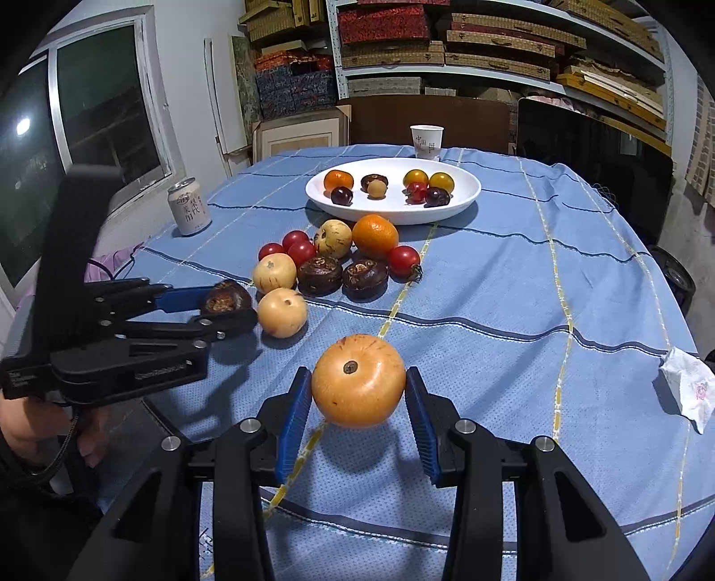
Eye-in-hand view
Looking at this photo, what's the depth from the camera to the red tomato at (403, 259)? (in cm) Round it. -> 25 cm
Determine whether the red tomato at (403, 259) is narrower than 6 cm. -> yep
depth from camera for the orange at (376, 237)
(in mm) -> 258 mm
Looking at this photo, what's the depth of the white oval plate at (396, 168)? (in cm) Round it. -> 46 cm
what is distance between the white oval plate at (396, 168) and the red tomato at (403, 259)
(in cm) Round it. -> 30 cm
